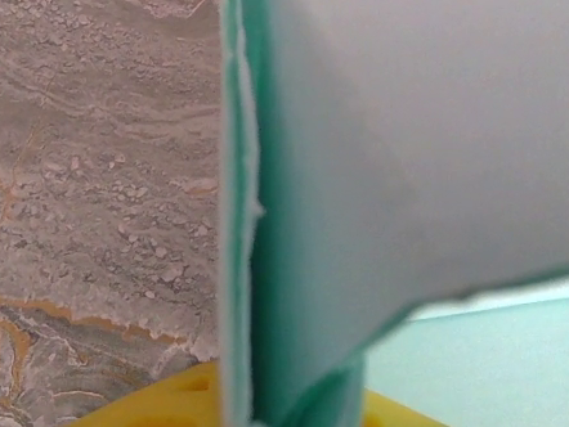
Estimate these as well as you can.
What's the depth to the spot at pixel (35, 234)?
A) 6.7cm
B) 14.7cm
B) 14.7cm
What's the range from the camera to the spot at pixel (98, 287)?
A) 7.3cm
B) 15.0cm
B) 15.0cm
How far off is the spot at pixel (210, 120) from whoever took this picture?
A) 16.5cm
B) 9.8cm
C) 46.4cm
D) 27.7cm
A) 16.5cm
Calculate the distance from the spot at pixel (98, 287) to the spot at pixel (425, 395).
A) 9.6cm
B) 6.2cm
A) 9.6cm
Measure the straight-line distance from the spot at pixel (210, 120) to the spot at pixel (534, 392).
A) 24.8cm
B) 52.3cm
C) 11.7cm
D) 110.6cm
C) 11.7cm
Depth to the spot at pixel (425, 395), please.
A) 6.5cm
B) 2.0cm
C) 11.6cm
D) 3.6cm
C) 11.6cm
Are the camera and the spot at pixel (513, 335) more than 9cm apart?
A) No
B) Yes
B) Yes
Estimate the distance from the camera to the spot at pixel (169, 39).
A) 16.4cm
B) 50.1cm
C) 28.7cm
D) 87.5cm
A) 16.4cm
